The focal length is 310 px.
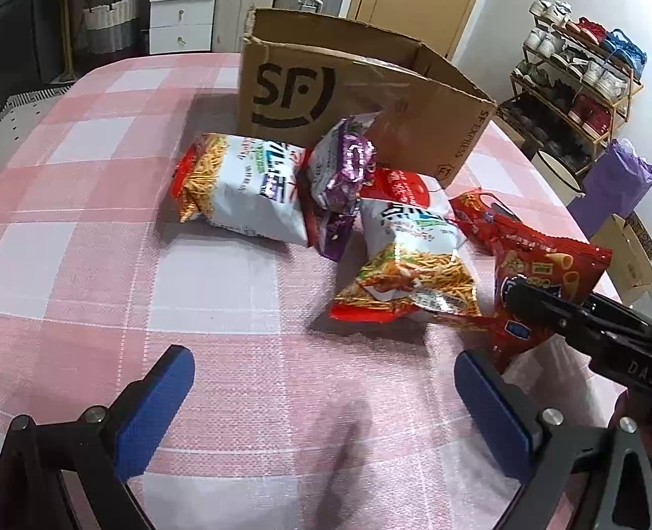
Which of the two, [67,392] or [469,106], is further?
[469,106]

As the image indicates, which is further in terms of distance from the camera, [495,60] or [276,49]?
[495,60]

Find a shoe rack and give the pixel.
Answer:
[582, 87]

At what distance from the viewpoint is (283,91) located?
221mm

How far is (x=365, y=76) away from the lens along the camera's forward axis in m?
0.221

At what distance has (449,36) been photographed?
2.302 meters

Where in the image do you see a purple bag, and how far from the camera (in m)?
(343, 163), 0.213 m

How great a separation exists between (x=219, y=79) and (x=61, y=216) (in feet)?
1.061

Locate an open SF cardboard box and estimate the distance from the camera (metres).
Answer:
(347, 97), 0.234 metres

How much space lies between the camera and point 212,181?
0.643 feet

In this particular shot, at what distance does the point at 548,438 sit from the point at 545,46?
2.290 metres

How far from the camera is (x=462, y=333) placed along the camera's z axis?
0.233 m

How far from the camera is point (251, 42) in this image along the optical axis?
0.189m

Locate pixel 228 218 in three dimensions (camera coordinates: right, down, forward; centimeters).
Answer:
(-6.8, -3.3, 21.3)

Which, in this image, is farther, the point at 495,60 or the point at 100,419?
the point at 495,60

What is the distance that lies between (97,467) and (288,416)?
0.134m

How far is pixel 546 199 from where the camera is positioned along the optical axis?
42.8 cm

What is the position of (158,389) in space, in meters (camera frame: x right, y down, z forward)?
(-0.052, 0.039, 0.084)

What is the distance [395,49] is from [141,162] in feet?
1.192

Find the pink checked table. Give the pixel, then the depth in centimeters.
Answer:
(78, 265), 19.0 centimeters

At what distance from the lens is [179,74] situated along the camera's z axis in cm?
40.5
